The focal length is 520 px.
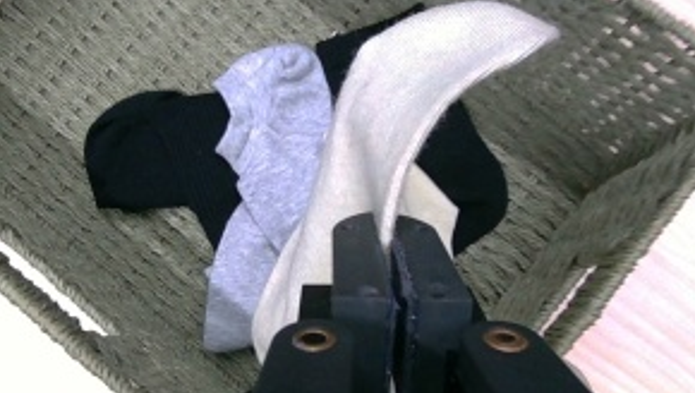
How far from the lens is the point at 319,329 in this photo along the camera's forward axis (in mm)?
74

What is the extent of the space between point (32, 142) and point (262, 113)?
0.504ft

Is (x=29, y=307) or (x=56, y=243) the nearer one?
(x=29, y=307)

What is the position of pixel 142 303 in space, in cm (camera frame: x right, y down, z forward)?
(-12.5, 6.5, 31.1)

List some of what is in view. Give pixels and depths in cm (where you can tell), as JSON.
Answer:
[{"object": "basket", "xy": [643, 164], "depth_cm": 26.3}, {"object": "grey sock", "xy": [276, 142], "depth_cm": 30.6}, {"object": "cream sock", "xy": [367, 154]}, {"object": "black sock", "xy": [152, 154], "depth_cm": 31.5}]

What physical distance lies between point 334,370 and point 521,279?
264 millimetres

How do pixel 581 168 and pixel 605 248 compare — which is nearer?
pixel 605 248

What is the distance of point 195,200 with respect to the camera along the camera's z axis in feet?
1.02

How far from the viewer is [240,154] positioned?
30.7 centimetres

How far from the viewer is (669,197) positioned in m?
0.21

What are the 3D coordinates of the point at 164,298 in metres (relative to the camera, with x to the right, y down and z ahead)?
(-0.112, 0.062, 0.313)

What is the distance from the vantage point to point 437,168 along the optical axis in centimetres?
31.2

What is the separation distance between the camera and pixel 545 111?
1.080 ft

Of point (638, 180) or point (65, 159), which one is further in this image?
point (65, 159)

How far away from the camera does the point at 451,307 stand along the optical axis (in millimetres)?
79

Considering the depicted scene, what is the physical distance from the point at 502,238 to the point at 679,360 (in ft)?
0.42

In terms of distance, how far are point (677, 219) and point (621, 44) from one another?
140 millimetres

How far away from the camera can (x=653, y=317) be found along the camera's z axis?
0.32m
